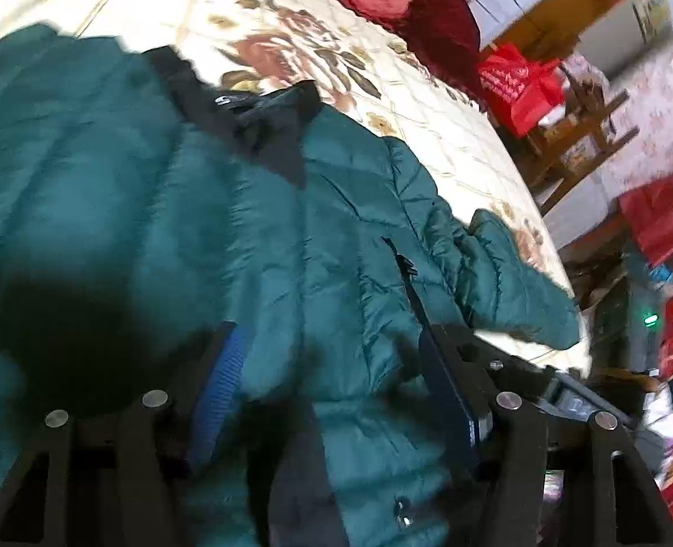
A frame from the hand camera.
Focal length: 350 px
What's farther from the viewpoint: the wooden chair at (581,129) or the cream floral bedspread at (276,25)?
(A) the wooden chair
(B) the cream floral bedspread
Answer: A
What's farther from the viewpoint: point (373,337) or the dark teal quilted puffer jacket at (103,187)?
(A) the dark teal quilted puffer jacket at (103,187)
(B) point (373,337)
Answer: B
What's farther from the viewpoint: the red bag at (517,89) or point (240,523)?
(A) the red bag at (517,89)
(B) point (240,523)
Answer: A
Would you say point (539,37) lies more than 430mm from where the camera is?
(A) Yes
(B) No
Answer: A
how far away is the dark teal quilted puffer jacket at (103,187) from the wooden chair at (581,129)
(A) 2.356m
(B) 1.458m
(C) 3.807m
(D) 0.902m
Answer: B
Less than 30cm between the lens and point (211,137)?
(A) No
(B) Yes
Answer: B
